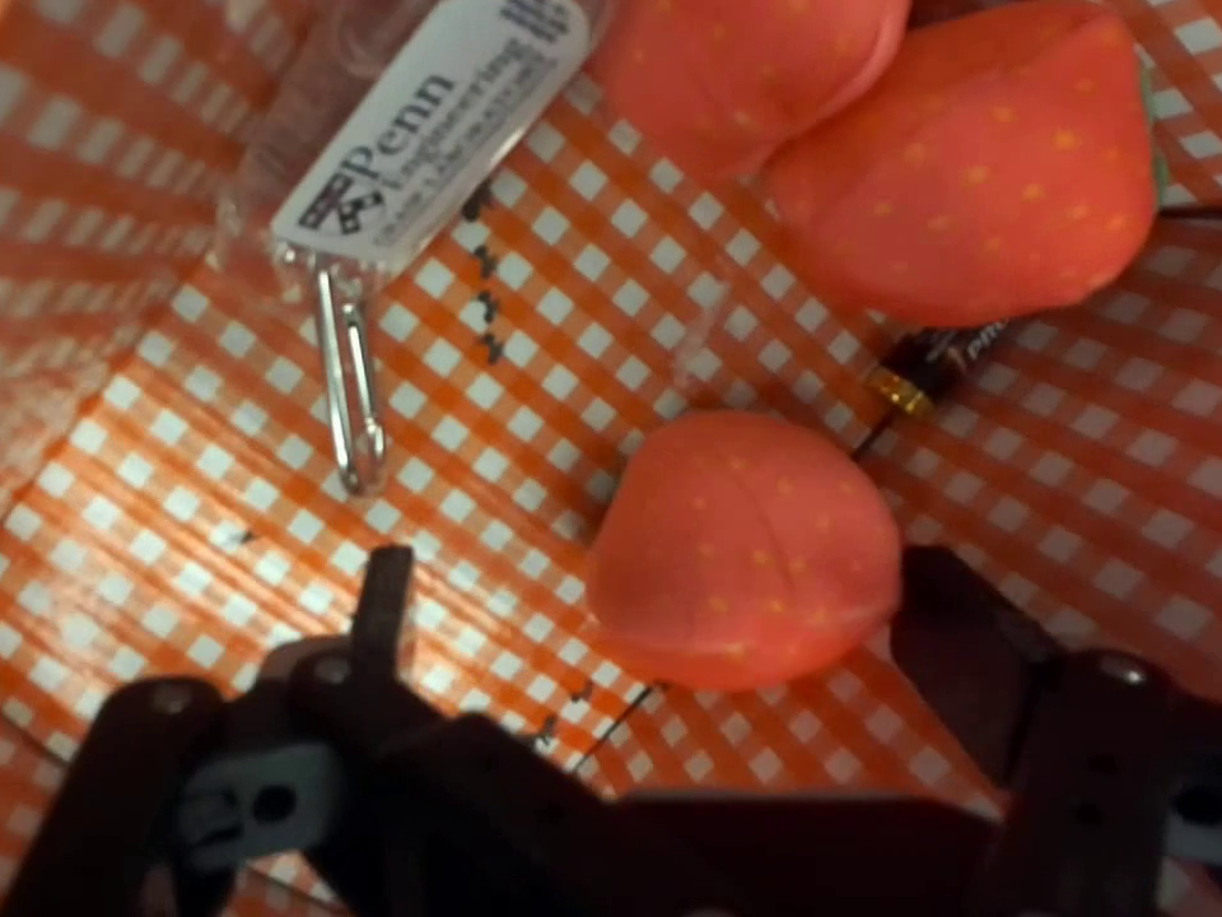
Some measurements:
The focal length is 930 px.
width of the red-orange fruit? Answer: about 4.9cm
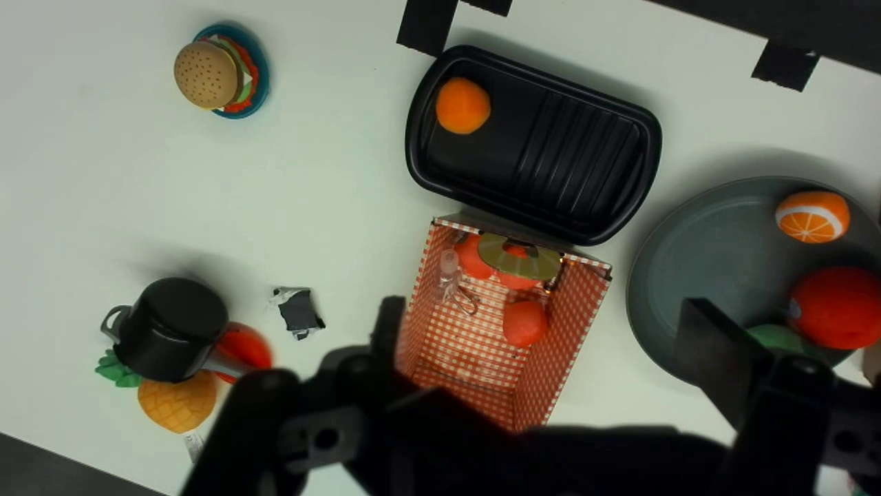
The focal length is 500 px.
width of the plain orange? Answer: about 5.6cm
